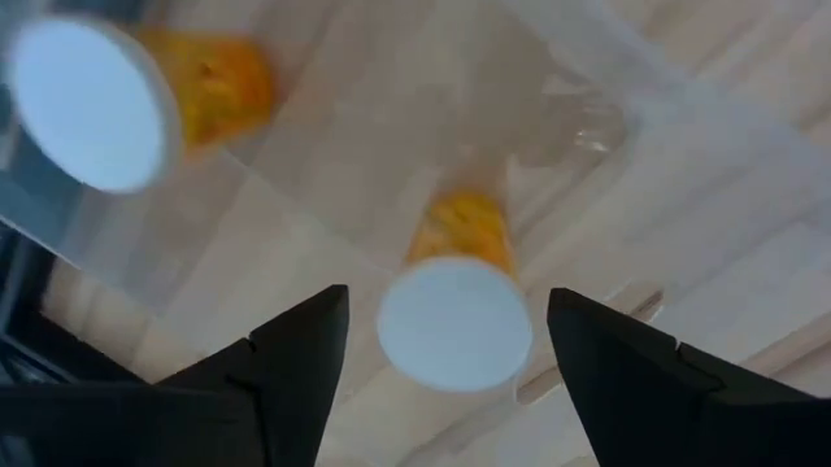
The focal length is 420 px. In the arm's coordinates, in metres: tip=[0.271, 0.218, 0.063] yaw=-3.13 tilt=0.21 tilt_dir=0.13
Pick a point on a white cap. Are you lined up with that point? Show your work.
White cap: at (455, 323)
Spot straight below the gripper: (457, 310)
Gap right in the picture ≈ 0.000 m
Gap up in the picture ≈ -0.002 m
Picture right, in the arm's axes = (cos(yaw), sin(yaw)) = (cos(-3.13), sin(-3.13)) = (-1.000, -0.012)
Picture up, in the arm's axes = (-sin(yaw), cos(yaw)) = (0.012, -1.000)
Move = gap right × picture right + gap up × picture up = 0.000 × (-1.000, -0.012) + (-0.002) × (0.012, -1.000) = (0.000, 0.002) m
New position = tip + move = (0.271, 0.218) + (0.000, 0.002) = (0.271, 0.220) m
Distance to move = √(0.000² + 0.002²) = 0.002 m
Lined up (within 0.02 m)? 0.002 < 0.02, so yes
